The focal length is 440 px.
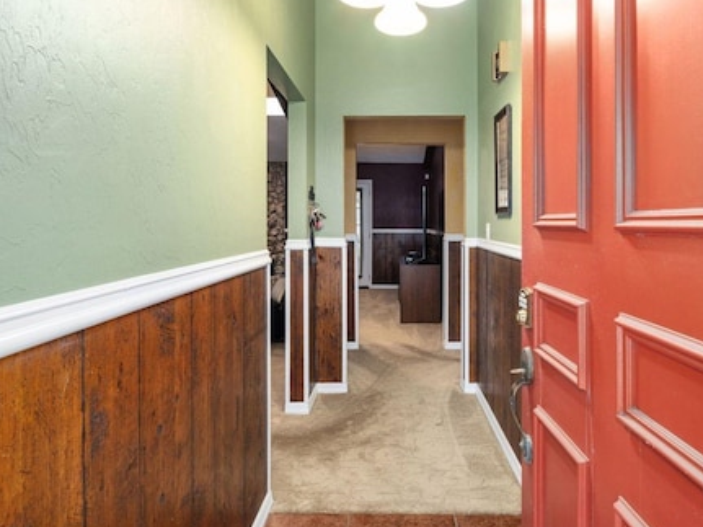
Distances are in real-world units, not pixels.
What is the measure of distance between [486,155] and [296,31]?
1365 mm

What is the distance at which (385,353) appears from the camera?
13.8 ft

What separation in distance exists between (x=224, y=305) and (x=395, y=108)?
209 centimetres

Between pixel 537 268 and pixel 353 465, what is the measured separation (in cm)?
168

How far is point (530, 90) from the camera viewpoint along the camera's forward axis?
1005 mm

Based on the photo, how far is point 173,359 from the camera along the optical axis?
44.8 inches

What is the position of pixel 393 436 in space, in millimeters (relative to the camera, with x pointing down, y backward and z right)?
(979, -2582, 259)

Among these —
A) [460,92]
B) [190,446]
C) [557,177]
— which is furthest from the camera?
[460,92]

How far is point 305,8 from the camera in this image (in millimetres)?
2649

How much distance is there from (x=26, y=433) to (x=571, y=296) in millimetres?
932

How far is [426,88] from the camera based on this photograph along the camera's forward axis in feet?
9.74

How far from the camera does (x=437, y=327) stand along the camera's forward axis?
5187mm

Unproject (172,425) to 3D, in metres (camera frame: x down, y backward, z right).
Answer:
(0.38, -1.14, -0.42)

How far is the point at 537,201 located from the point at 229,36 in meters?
1.13

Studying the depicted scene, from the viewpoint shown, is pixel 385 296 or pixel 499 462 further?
pixel 385 296

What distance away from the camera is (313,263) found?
10.1 ft

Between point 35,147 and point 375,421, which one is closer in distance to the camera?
point 35,147

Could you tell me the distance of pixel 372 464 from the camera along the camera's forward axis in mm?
2306

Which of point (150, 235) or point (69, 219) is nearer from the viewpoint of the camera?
point (69, 219)

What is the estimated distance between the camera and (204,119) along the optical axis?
1.28 meters

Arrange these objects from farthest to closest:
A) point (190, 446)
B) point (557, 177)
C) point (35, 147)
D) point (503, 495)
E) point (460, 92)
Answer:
point (460, 92)
point (503, 495)
point (190, 446)
point (557, 177)
point (35, 147)

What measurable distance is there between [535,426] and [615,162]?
67cm

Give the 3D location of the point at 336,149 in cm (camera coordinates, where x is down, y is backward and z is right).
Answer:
(-81, -306, -9)
